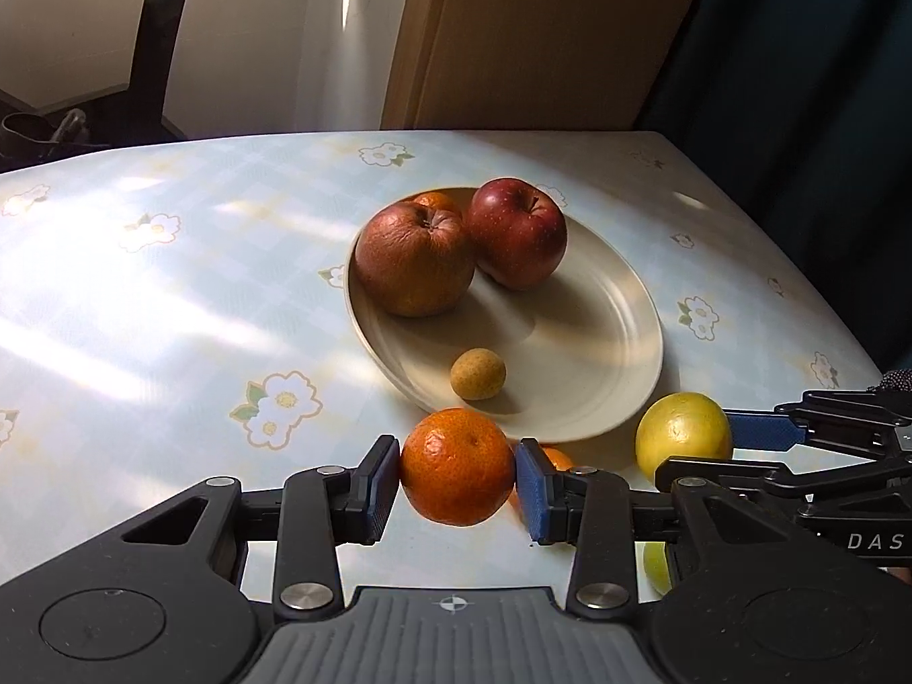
<question>gripper aperture needed for the small tan round fruit seen at x=476, y=376?</question>
<answer>Approximately 1.1 inches.</answer>
<question>how wide the red apple seen at x=517, y=230 is?</question>
<answer>Approximately 2.4 inches.</answer>
<question>What depth would a depth sensor at the camera report for the small tan round fruit seen at x=476, y=376?</question>
<answer>Approximately 9.3 inches.</answer>
<question>Which one is closer to the lens, the lemon seen at x=682, y=424 or the cream plate seen at x=577, y=343, in this image?</question>
<answer>The lemon.</answer>
<question>Say the depth of the red apple seen at x=517, y=230.</question>
<answer>Approximately 10.7 inches.</answer>
